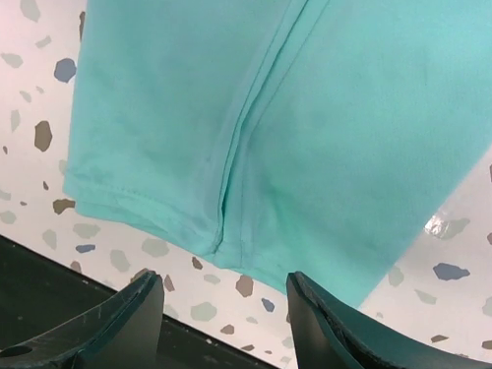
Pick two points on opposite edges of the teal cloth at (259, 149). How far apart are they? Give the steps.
Real span ≈ 23.1 cm
Edges: (70, 149), (486, 149)
Apparent span = 486 - 70 = 416 px
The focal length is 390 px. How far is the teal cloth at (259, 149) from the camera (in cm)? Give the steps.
Distance from the camera = focal length * real span / apparent span = 390 * 23.1 / 416 = 21.7 cm
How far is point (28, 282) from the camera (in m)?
0.297
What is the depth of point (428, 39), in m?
0.181
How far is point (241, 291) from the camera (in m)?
0.265
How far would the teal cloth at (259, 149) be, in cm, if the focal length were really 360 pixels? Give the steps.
Distance from the camera = focal length * real span / apparent span = 360 * 23.1 / 416 = 20.0 cm
